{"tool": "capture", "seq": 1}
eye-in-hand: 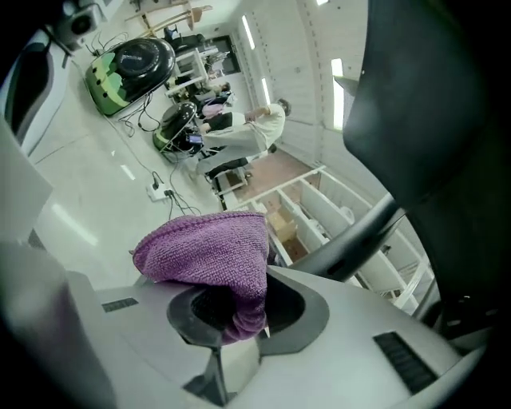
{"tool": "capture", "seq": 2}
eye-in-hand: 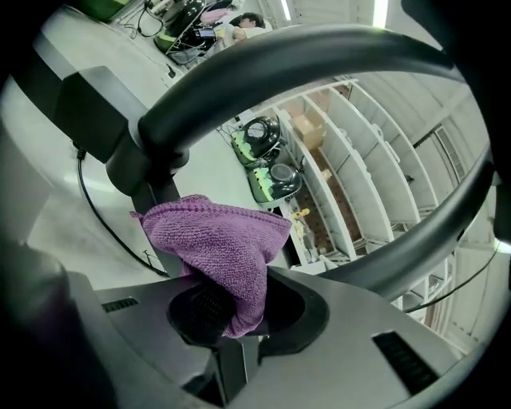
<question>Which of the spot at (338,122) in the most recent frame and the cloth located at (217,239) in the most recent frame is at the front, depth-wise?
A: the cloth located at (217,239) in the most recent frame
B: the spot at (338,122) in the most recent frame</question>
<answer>A</answer>
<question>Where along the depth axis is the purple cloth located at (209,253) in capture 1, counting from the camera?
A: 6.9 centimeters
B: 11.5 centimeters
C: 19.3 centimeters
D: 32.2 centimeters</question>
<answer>A</answer>
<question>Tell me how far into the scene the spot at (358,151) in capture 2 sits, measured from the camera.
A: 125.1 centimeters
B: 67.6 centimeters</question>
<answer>A</answer>
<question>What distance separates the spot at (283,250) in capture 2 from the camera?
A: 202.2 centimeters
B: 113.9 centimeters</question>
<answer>B</answer>
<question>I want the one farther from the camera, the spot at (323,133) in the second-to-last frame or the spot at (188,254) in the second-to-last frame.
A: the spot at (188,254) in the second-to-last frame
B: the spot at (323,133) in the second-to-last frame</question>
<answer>B</answer>
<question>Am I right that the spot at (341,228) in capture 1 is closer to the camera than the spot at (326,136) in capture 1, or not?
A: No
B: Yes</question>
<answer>B</answer>
